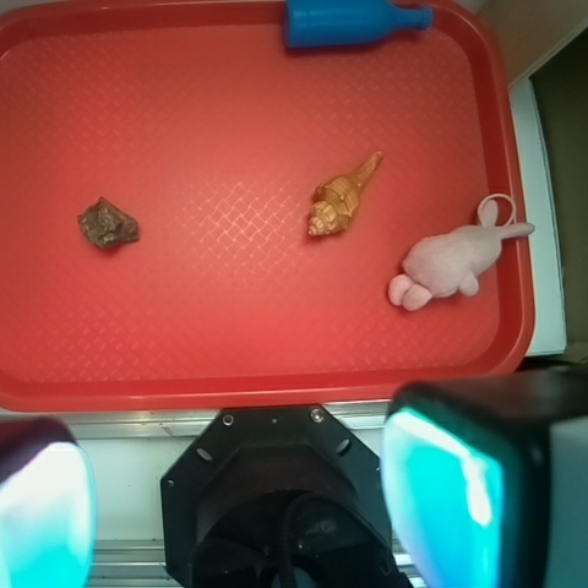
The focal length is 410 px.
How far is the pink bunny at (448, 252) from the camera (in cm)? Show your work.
Actual size ≈ 4.1 cm
Edges: (431, 237), (478, 278)
Apparent size = √((478 − 431)² + (278 − 237)²) = 62 px
Distance = focal length × actual size ÷ apparent size = 410 × 4.1 ÷ 62 = 27.1 cm
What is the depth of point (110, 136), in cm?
29.1
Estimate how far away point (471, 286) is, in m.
0.258
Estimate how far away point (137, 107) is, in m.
0.293
